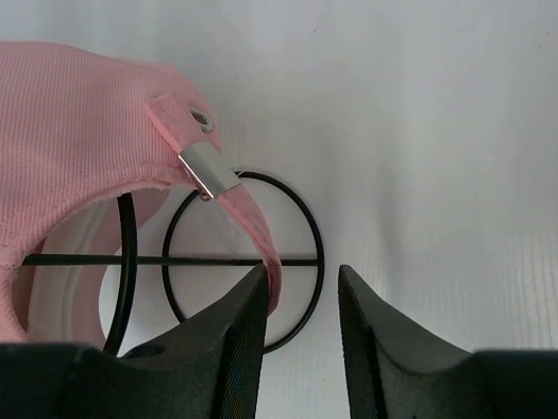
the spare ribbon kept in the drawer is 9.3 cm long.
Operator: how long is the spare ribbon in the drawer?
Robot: the spare ribbon is 9.3 cm long.
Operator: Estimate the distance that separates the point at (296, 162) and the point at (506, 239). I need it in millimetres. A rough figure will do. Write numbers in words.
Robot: one hundred fifty-nine millimetres
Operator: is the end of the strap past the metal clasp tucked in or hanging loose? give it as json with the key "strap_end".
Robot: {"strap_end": "loose"}
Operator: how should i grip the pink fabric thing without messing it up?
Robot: pinch the cloth gently and lift it slowly so it doesn't snag on the black wire.
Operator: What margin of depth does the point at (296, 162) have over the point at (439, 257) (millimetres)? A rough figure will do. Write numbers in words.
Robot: forty-seven millimetres
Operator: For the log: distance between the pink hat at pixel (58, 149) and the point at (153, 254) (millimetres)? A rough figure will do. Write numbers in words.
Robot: two hundred thirty-nine millimetres
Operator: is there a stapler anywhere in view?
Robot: no, there isn't one
